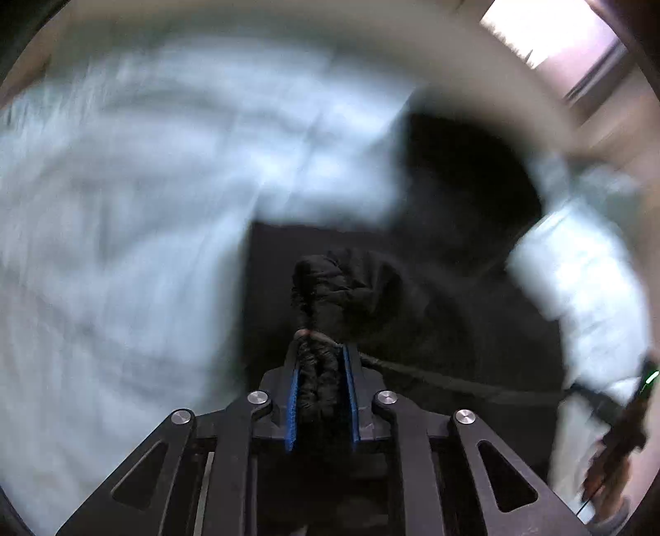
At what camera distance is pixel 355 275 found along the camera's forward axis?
13.5 cm

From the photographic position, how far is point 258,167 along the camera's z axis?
0.680ft

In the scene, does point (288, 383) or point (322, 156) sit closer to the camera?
point (288, 383)

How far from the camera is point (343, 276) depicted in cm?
13.5

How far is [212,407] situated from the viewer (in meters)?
0.13

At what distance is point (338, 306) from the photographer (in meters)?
0.13

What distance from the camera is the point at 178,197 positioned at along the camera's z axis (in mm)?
175

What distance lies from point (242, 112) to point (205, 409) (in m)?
0.28

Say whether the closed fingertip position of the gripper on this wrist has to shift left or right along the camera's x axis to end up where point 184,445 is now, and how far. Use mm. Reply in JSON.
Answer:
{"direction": "left", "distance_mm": 40}

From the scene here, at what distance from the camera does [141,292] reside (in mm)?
140

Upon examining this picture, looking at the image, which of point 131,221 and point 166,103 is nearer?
point 131,221

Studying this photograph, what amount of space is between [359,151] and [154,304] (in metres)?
0.24

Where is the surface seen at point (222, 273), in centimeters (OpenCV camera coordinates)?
(-7.1, -0.5, 16.5)

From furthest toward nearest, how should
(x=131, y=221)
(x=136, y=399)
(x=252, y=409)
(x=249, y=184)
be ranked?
(x=249, y=184) → (x=131, y=221) → (x=136, y=399) → (x=252, y=409)

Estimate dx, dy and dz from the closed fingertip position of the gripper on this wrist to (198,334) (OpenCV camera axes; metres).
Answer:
(-0.082, 0.000, 0.015)

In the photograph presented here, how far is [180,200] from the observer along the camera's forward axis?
17.5 cm

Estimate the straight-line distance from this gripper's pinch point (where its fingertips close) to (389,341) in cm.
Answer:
3.9

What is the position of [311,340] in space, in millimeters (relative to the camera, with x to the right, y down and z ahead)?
(-7, 28, 115)

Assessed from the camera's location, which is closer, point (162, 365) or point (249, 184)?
point (162, 365)

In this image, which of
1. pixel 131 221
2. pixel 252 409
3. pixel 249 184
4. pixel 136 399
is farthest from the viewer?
pixel 249 184

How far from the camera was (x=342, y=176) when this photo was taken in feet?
0.76

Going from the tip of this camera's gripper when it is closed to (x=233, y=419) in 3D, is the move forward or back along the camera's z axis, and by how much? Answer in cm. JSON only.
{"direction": "back", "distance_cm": 6.5}

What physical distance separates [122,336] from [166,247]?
0.07m

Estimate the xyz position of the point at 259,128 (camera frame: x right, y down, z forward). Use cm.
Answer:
(-6.8, -15.7, 22.3)

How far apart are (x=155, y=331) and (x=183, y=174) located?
136 mm

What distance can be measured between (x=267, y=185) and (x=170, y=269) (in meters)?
0.11

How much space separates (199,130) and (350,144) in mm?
163
